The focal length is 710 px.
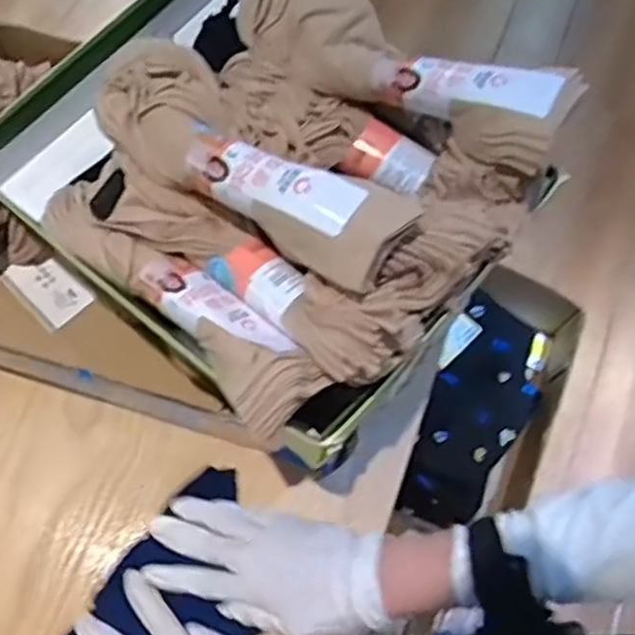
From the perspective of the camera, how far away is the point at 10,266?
0.619 meters

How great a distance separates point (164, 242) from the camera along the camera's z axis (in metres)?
0.467

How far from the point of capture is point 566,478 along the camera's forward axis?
1.680 meters

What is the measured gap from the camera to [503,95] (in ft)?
1.440

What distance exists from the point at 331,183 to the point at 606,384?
1.539 metres

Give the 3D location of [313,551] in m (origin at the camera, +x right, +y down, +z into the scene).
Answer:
(-0.003, 0.165, 0.499)

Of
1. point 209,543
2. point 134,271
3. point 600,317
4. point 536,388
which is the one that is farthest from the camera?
point 600,317

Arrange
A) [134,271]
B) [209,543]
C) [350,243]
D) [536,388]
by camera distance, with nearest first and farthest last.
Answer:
[350,243] → [134,271] → [209,543] → [536,388]

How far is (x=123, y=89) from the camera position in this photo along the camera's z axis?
0.467m

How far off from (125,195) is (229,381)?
145mm

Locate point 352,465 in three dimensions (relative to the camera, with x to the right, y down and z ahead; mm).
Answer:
(29, 120, 579)

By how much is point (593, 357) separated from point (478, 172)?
58.29 inches

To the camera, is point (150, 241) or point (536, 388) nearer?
point (150, 241)

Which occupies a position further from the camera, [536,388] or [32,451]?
[536,388]

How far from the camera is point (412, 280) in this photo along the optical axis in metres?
0.436

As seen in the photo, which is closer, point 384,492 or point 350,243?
point 350,243

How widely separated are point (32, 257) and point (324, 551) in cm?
35.7

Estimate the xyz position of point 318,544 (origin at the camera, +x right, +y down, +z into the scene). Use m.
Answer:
(0.001, 0.160, 0.500)

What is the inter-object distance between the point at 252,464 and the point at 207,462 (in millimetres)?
37

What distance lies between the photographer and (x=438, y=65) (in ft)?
1.528

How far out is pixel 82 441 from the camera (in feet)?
1.871

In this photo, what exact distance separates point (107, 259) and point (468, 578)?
310mm

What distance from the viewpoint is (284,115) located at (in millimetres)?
496
